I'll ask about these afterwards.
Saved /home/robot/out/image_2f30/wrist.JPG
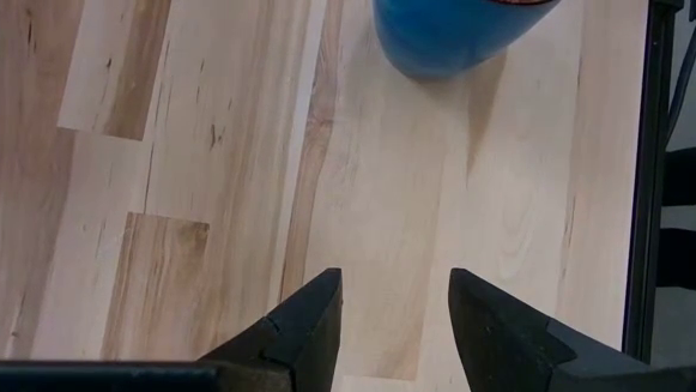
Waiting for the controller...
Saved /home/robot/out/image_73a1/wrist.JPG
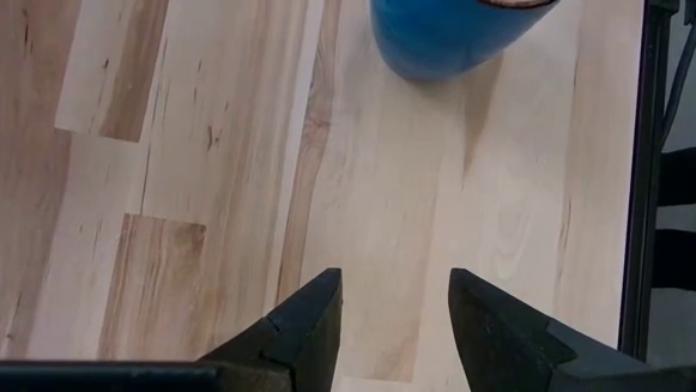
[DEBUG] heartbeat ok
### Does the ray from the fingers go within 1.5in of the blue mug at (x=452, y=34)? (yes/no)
No

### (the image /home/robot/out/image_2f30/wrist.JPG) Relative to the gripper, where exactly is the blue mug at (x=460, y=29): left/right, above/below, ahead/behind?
Go 1.2in right, 3.0in up and 3.4in forward.

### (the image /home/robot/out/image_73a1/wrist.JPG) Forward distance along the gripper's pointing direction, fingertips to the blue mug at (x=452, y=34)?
3.6in.

